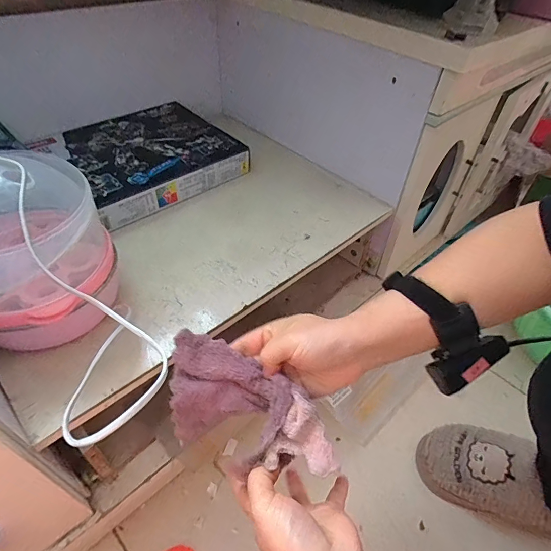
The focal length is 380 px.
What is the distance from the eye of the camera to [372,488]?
533 mm

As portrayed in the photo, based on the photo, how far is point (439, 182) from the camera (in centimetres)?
66.4

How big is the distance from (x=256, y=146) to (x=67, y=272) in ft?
1.46

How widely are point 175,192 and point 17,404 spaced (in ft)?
1.09

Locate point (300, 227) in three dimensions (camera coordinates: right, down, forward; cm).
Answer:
(3.6, -7.0, 54.5)

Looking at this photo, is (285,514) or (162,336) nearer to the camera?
(285,514)

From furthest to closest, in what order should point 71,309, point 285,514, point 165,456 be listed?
point 165,456, point 71,309, point 285,514

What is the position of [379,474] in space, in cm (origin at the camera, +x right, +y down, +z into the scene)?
(15.3, 29.3, 54.6)

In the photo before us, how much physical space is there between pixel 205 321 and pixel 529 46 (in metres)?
0.59

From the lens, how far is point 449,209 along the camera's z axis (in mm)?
723

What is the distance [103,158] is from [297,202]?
0.965 ft

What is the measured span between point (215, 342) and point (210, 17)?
23.75 inches

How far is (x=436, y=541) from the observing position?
488mm

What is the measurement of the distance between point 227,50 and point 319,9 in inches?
9.12

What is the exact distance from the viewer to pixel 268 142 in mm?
715

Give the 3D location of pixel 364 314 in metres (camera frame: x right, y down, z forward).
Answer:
(0.078, 0.034, 0.330)

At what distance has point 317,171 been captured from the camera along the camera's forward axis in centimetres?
64.6

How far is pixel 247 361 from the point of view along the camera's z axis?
34.0 centimetres

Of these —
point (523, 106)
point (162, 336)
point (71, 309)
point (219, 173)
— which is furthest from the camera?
point (523, 106)

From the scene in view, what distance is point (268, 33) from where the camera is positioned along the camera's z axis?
595mm

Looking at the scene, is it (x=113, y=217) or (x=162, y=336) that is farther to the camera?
(x=113, y=217)

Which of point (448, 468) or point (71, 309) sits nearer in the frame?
point (71, 309)

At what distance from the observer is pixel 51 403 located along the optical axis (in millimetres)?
347
